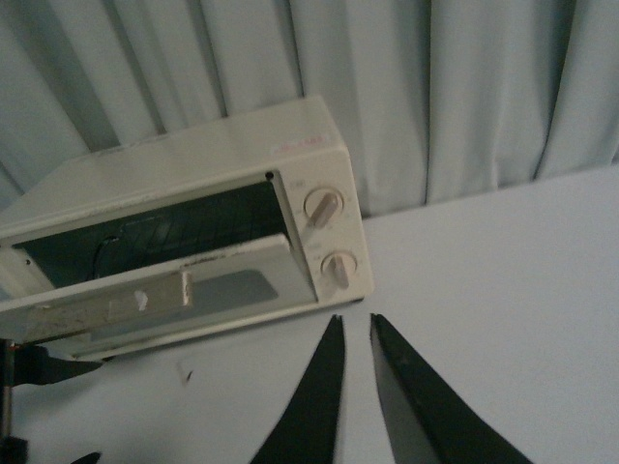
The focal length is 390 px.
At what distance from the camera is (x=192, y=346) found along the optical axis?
0.426 metres

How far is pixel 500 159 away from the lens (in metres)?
0.540

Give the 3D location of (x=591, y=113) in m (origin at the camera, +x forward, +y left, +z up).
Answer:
(0.498, -0.368, 0.161)

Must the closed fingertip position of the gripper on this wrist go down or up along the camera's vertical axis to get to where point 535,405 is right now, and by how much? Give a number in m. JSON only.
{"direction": "down", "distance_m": 0.109}

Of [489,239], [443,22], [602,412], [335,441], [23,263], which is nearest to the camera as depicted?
[335,441]

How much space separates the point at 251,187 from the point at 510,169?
411mm

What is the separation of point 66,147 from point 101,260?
179 mm

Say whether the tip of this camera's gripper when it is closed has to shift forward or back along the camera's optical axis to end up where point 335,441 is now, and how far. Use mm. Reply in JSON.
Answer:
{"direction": "back", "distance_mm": 39}

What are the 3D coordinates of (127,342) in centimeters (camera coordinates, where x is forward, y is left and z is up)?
(41.2, 19.6, -11.4)

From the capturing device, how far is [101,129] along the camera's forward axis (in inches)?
19.01

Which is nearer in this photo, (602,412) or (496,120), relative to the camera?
(602,412)

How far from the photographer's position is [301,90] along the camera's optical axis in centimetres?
47.1

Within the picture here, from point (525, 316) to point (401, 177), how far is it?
25.2cm

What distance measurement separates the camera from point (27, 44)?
42.0 cm

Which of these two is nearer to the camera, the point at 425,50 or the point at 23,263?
the point at 23,263

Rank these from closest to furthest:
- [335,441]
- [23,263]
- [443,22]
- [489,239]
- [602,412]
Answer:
[335,441]
[602,412]
[23,263]
[443,22]
[489,239]

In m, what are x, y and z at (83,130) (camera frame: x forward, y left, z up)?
(0.487, 0.288, 0.135)

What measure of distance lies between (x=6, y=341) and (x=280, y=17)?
0.396 m

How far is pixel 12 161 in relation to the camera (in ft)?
1.572

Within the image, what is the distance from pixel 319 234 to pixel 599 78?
1.360 ft

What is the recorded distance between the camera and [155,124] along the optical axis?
0.480m

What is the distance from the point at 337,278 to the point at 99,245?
0.820ft

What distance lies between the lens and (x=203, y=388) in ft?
1.238

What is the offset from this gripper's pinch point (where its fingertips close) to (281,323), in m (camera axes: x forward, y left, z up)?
(0.325, 0.039, -0.073)

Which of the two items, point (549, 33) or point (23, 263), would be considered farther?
point (549, 33)

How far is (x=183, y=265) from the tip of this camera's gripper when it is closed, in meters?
0.210

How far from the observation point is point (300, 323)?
0.420 m
